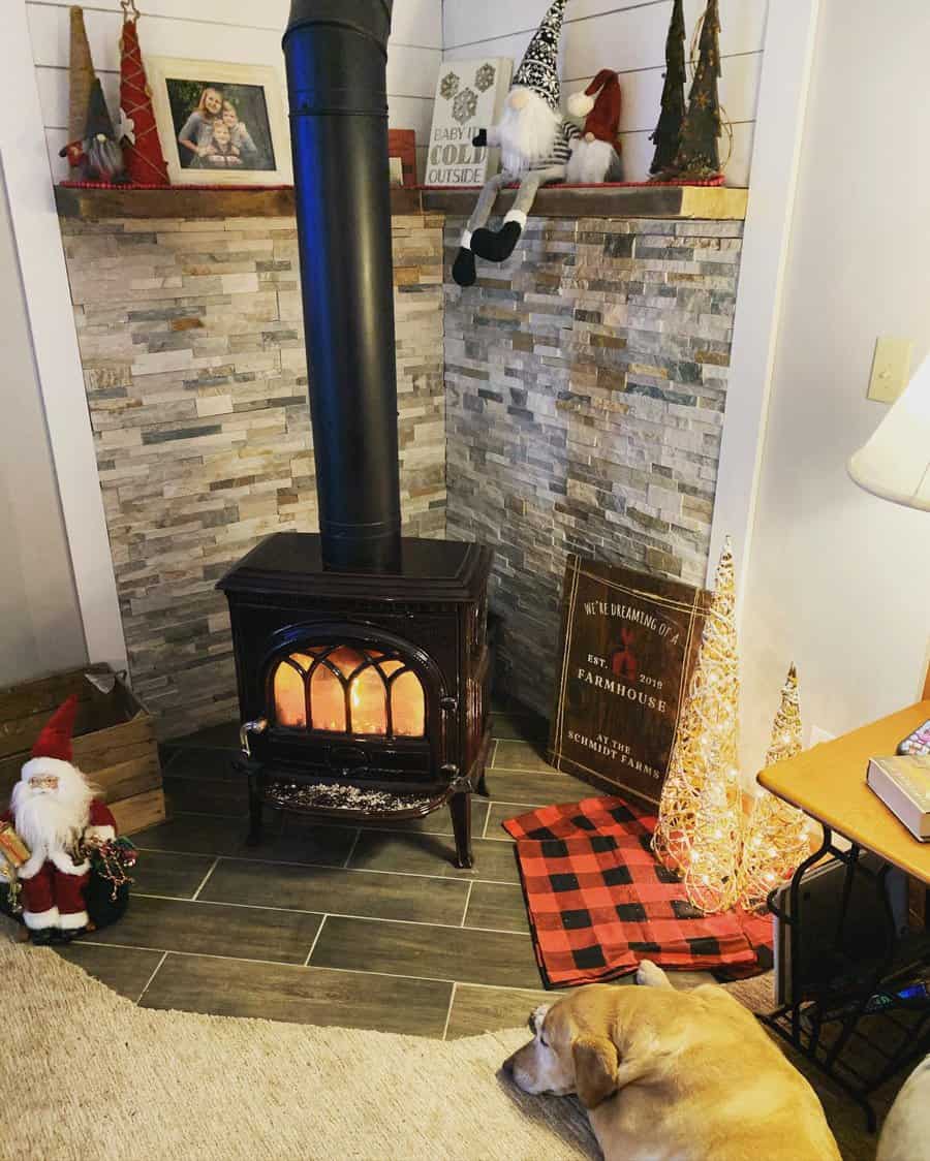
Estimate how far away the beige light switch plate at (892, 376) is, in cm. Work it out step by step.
Endpoints: (896, 338), (885, 405)
Real size ≈ 13.0 cm
Size in the image = sqrt((896 - 885)^2 + (405 - 338)^2) = 68 px
Focal length ≈ 910 px
Depth = focal length * real size / size in the image = 910 * 13.0 / 68 = 174.0 cm
